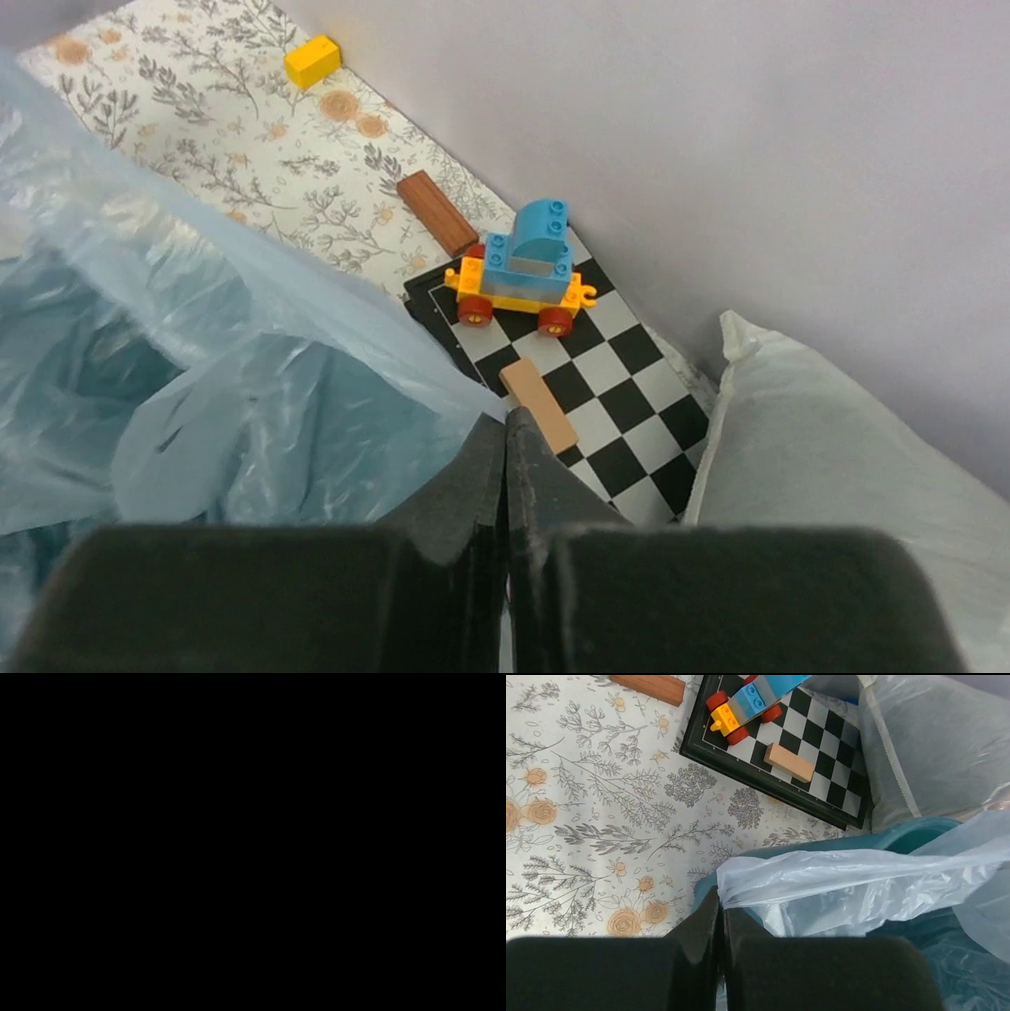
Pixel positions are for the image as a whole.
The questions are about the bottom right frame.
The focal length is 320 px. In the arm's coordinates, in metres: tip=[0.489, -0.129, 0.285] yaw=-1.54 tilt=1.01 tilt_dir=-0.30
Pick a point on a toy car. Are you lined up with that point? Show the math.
Toy car: pixel (752, 702)
Where the gripper would land if it went straight down: (624, 874)
Offset right in the image ≈ 0.117 m
Offset up in the image ≈ 0.192 m
Image right, in the arm's axes = (cos(yaw), sin(yaw)) = (cos(-1.54), sin(-1.54)) = (0.031, -1.000)
Image up, in the arm's axes = (-sin(yaw), cos(yaw)) = (1.000, 0.031)
Move = offset right · image right + offset up · image up = 0.117 · (0.031, -1.000) + 0.192 · (1.000, 0.031) = (0.196, -0.111) m
Target = tip + move = (0.489, -0.129) + (0.196, -0.111) = (0.685, -0.240) m
Length of the move = √(0.196² + (-0.111)²) = 0.225 m
Lined up (within 0.02 m)? 0.225 ≥ 0.02, so no
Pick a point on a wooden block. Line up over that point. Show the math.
Wooden block: pixel (789, 761)
Where the gripper would land if it went straight down: (624, 874)
Offset right in the image ≈ 0.206 m
Offset up in the image ≈ 0.153 m
Image right, in the arm's axes = (cos(yaw), sin(yaw)) = (cos(-1.54), sin(-1.54)) = (0.031, -1.000)
Image up, in the arm's axes = (-sin(yaw), cos(yaw)) = (1.000, 0.031)
Move = offset right · image right + offset up · image up = 0.206 · (0.031, -1.000) + 0.153 · (1.000, 0.031) = (0.159, -0.201) m
Target = tip + move = (0.489, -0.129) + (0.159, -0.201) = (0.648, -0.330) m
Length of the move = √(0.159² + (-0.201)²) = 0.256 m
Lined up to begin with (within 0.02 m)? 0.256 ≥ 0.02, so no
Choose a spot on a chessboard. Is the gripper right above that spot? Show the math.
Chessboard: pixel (803, 735)
Where the gripper would land if it went straight down: (624, 874)
Offset right in the image ≈ 0.244 m
Offset up in the image ≈ 0.201 m
Image right, in the arm's axes = (cos(yaw), sin(yaw)) = (cos(-1.54), sin(-1.54)) = (0.031, -1.000)
Image up, in the arm's axes = (-sin(yaw), cos(yaw)) = (1.000, 0.031)
Move = offset right · image right + offset up · image up = 0.244 · (0.031, -1.000) + 0.201 · (1.000, 0.031) = (0.209, -0.238) m
Target = tip + move = (0.489, -0.129) + (0.209, -0.238) = (0.698, -0.367) m
Length of the move = √(0.209² + (-0.238)²) = 0.317 m
Lined up (within 0.02 m)? 0.317 ≥ 0.02, so no
